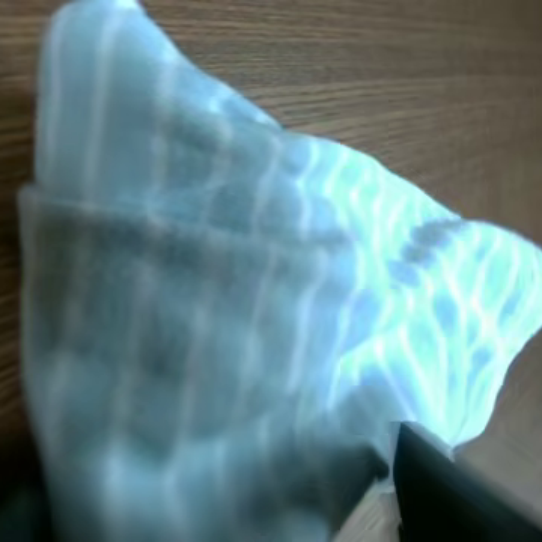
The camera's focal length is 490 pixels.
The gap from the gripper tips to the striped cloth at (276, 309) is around 3 cm.
